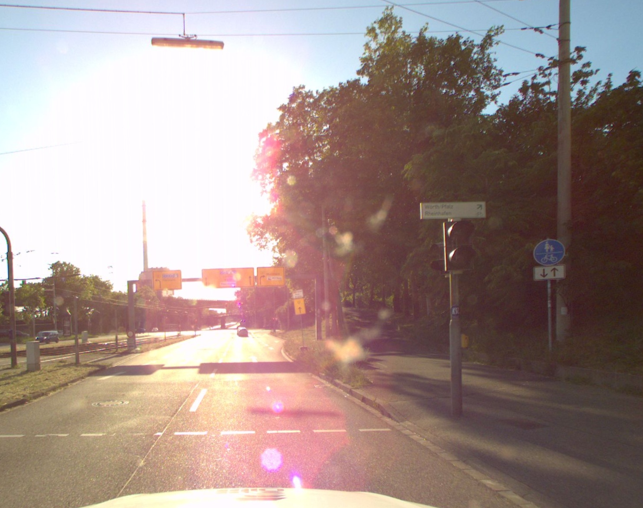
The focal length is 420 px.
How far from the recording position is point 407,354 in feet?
60.1

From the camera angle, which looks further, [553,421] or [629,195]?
[629,195]

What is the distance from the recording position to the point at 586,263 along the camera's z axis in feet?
40.0

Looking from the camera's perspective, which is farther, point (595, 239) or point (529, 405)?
point (595, 239)

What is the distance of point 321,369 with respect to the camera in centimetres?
1286

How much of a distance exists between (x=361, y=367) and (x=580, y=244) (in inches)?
258

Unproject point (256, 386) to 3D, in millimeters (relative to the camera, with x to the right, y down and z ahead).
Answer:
(-1771, 3457, 10758)

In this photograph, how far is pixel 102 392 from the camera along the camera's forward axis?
928 centimetres

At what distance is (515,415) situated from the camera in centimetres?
659

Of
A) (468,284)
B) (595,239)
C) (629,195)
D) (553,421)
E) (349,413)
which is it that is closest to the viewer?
(553,421)

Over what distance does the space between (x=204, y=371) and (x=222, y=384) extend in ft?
12.4

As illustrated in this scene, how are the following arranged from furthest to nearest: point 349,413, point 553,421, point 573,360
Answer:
point 573,360 → point 349,413 → point 553,421

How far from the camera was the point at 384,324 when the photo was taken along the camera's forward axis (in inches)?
1998

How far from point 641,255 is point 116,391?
15.8 meters

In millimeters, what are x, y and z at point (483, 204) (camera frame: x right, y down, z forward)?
(2417, -690, 7402)

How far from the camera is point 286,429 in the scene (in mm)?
6088

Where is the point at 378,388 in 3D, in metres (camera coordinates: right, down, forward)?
(1.21, 2.98, 9.52)

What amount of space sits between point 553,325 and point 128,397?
38.6ft

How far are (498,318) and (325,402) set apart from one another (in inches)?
566

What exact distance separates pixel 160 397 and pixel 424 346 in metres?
17.4

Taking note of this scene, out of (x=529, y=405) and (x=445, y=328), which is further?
(x=445, y=328)

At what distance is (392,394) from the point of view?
8510mm

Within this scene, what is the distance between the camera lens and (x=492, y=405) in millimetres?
7263
